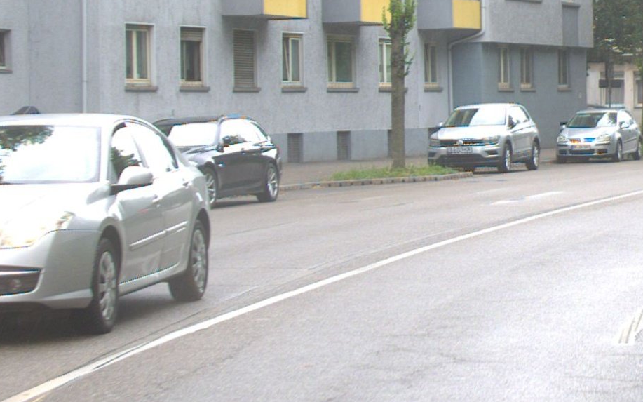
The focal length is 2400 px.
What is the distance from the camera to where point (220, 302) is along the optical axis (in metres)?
18.4

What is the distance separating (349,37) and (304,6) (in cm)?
529

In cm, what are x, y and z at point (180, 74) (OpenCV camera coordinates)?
(-310, -276, 5303)

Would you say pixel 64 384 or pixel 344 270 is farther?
pixel 344 270

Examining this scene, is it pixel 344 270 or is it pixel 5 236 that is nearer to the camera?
pixel 5 236

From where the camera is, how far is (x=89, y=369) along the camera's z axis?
14102mm

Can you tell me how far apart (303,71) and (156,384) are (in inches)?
1821

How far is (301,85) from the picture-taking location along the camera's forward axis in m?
59.2

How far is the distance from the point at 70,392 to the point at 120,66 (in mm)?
38107

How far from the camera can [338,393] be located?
506 inches

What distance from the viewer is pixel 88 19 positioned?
50732 mm

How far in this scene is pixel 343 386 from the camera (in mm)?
13134

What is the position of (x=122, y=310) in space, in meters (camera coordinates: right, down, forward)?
(-1.29, 0.70, 15.73)

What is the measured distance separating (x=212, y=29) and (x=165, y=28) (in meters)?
2.18

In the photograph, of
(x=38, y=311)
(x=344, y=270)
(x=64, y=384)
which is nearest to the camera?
(x=64, y=384)

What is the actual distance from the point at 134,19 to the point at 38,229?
36105mm

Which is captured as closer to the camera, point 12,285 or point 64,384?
point 64,384

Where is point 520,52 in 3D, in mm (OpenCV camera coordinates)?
(5959, -4421, 71657)

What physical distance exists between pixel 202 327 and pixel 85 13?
34.4 m

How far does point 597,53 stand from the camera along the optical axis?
78.5m

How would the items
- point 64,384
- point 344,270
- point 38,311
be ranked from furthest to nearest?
point 344,270 → point 38,311 → point 64,384

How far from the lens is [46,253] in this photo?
1524 centimetres

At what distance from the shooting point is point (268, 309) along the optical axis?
59.5 feet
